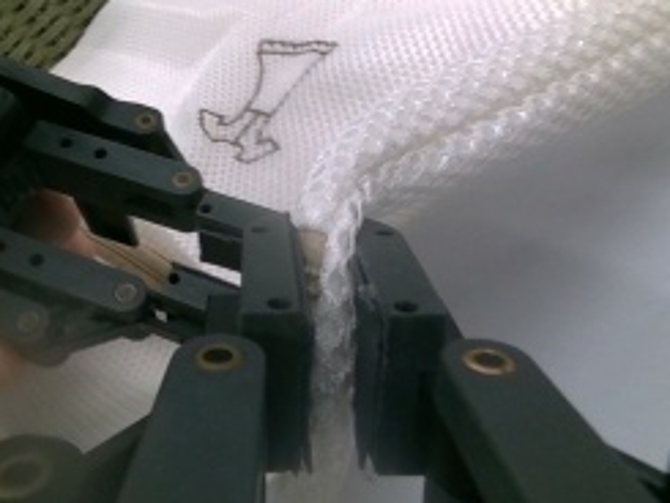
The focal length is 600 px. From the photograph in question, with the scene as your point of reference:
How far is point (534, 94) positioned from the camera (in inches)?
5.35

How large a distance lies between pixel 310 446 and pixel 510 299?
11.8 cm

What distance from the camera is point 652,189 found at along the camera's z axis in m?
0.197

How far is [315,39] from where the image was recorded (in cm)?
28.8

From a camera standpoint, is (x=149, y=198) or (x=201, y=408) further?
(x=149, y=198)

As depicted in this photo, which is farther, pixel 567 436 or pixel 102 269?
pixel 102 269

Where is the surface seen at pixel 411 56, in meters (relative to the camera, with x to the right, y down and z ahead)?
(0.032, -0.084, 0.258)

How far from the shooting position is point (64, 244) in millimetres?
171

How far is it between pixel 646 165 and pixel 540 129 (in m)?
0.082

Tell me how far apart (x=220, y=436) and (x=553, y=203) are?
0.172 meters

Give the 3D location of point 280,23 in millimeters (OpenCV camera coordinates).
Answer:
(-29, -119, 304)

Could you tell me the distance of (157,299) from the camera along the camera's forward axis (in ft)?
0.448

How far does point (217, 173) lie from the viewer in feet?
0.842

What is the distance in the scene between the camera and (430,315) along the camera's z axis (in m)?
0.077

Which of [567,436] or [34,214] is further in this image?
[34,214]

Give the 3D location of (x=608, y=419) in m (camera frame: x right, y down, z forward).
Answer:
(0.070, 0.043, 0.164)

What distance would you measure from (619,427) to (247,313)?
0.411 feet

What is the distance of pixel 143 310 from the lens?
13.5 centimetres

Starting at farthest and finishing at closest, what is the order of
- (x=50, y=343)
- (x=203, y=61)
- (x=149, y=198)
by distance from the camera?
(x=203, y=61)
(x=149, y=198)
(x=50, y=343)

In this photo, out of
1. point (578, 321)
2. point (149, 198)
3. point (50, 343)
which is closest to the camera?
point (50, 343)

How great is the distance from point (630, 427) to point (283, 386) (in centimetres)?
11.9

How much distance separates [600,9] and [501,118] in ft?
0.147

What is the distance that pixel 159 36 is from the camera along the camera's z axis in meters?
0.333
